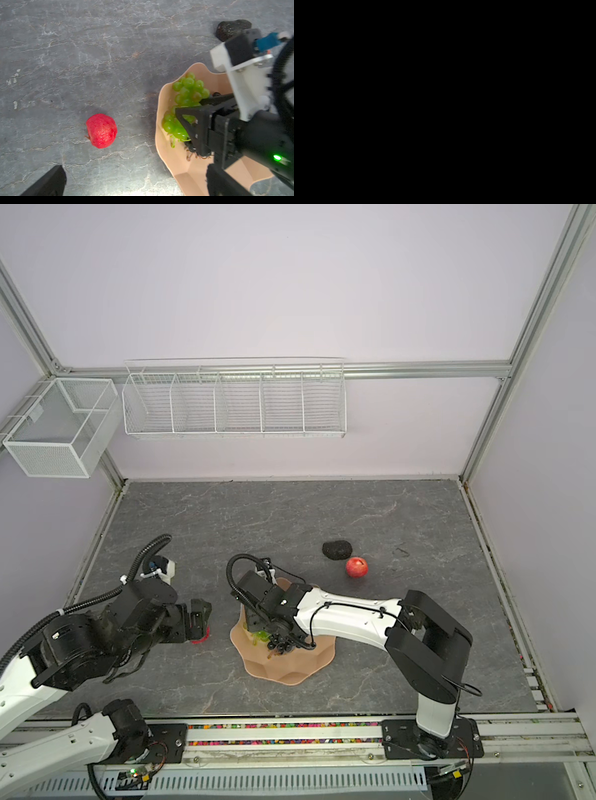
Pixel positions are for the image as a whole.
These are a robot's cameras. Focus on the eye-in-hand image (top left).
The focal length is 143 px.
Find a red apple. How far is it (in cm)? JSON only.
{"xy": [101, 131], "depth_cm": 24.4}
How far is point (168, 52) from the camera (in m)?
0.37
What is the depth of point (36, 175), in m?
0.26
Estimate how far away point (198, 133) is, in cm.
19.2
